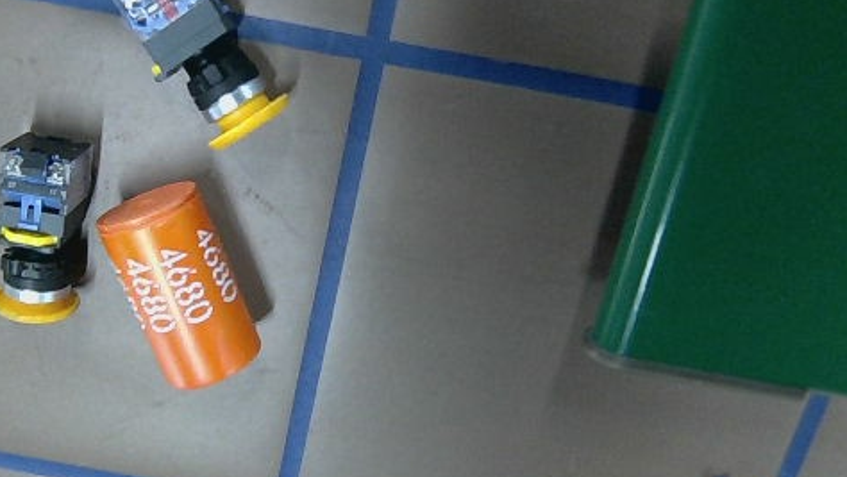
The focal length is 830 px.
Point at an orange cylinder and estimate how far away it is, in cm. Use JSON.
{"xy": [161, 240], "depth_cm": 33.6}
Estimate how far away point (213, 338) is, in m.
0.350
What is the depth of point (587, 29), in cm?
34.3
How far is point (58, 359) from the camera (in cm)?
40.4
